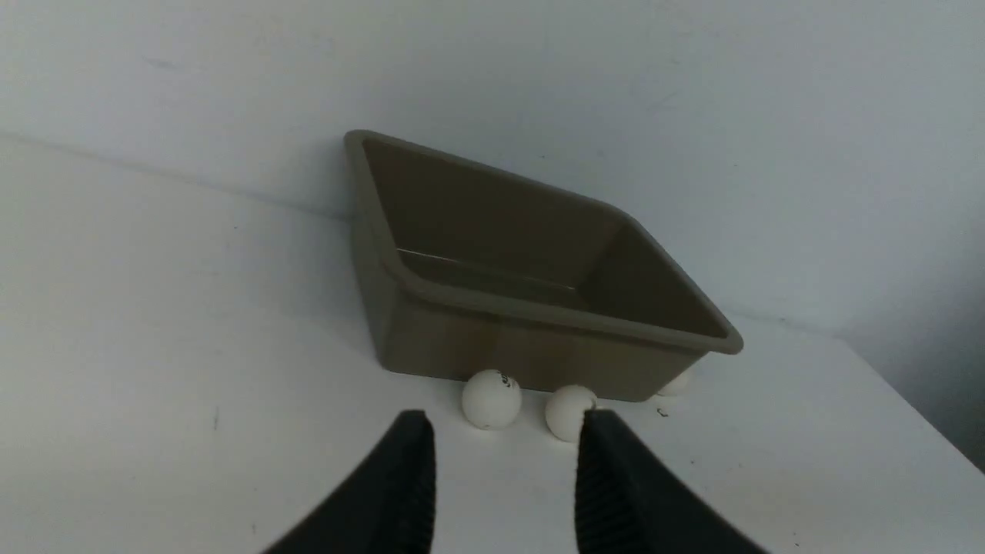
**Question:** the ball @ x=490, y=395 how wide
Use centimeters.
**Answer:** 3.9 cm

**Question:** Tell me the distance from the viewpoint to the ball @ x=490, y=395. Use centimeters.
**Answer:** 44.8 cm

